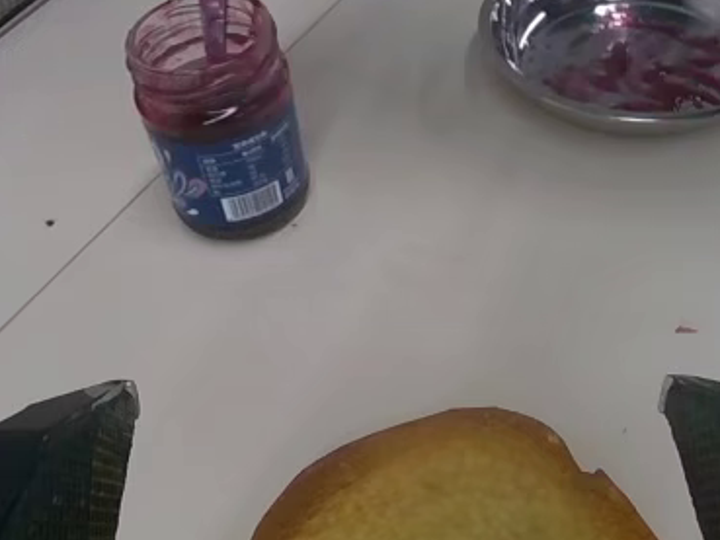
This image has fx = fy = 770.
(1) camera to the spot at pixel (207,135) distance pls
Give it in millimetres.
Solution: 268 mm or so.
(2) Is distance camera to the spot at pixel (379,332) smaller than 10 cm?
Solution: No.
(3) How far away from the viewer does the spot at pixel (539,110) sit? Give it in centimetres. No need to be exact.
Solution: 34 cm, roughly.
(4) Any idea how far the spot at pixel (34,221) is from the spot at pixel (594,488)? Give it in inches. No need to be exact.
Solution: ~10 in
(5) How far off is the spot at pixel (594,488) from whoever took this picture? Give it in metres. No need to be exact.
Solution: 0.21 m, roughly.
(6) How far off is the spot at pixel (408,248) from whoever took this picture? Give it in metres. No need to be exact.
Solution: 0.30 m or so.
